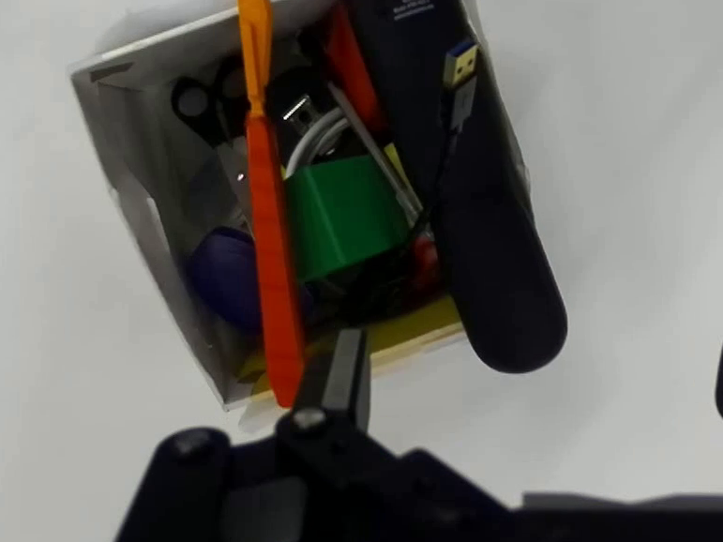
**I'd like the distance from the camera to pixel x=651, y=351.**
Approximately 16.7 in.

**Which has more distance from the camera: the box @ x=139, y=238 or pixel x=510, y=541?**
The box @ x=139, y=238 is the more distant one.

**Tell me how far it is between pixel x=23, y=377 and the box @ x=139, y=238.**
Roughly 7.2 in in a straight line.

